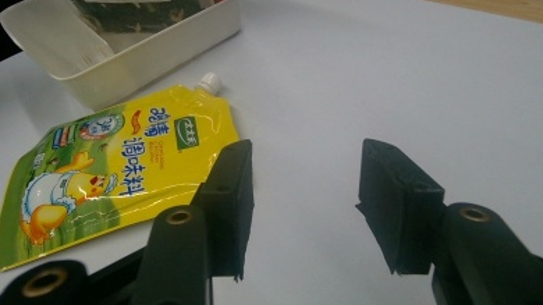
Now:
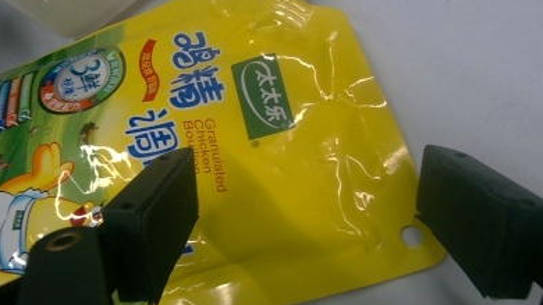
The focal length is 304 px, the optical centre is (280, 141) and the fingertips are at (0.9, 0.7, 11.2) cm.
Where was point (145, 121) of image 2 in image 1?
[131, 142]
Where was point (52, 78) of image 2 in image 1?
[86, 126]
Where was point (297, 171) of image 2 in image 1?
[196, 161]
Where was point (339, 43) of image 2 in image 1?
[223, 112]
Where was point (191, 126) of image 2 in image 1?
[152, 143]
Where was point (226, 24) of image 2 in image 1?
[175, 104]
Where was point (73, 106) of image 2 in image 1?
[96, 137]
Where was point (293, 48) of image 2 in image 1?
[204, 113]
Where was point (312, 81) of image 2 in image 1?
[210, 126]
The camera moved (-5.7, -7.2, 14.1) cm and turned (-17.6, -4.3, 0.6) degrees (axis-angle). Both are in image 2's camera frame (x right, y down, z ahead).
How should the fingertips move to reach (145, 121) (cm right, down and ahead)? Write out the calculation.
Same point in image 1: (131, 142)
Lens distortion: small
Without the rotation = (131, 142) rotated by (17.6, 4.3, -0.6) degrees = (152, 49)
Parallax in y = 49 − 121 = -72 px
Pixels from centre = 49 − 141 = -92 px
Depth = (focal length × move down − pixels from centre × move ahead) ÷ parallax = (304 × (-7.2) − (-92) × 14.1) ÷ (-72) = (-2188.8 − (-1297.2)) ÷ (-72) = -891.6 ÷ (-72) = 12.4 cm
Right of the camera = (x − centre x) × depth ÷ focal length = (145 − 280) × 12.4 ÷ 304 = -5.5 cm
Down from the camera = (y − centre y) × depth ÷ focal length = (121 − 141) × 12.4 ÷ 304 = -0.8 cm
Offset = (right, down, depth) − fingertips = (-5.5, -0.8, 12.4) − (0.9, 0.7, 11.2) = (-6.4, -1.5, 1.2) cm
If I closed now, would that point be between the fingertips? no
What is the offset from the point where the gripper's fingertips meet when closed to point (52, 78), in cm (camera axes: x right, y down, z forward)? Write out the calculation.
Same point in image 1: (86, 126)
Lens distortion: small
Without the rotation = (86, 126) rotated by (17.6, 4.3, -0.6) degrees = (105, 33)
Parallax in x = 105 − 52 = 53 px
Pixels from centre = 105 − 280 = -175 px
Depth = (focal length × move right − pixels from centre × move ahead) ÷ parallax = (304 × (-5.7) − (-175) × 14.1) ÷ 53 = (-1732.8 − (-2467.5)) ÷ 53 = 734.7 ÷ 53 = 13.9 cm
Right of the camera ≈ -10.6 cm
Down from the camera ≈ -3.0 cm
Offset = (right, down, depth) − fingertips = (-10.6, -3.0, 13.9) − (0.9, 0.7, 11.2) = (-11.5, -3.7, 2.7) cm
If I closed now, would that point be between the fingertips? no
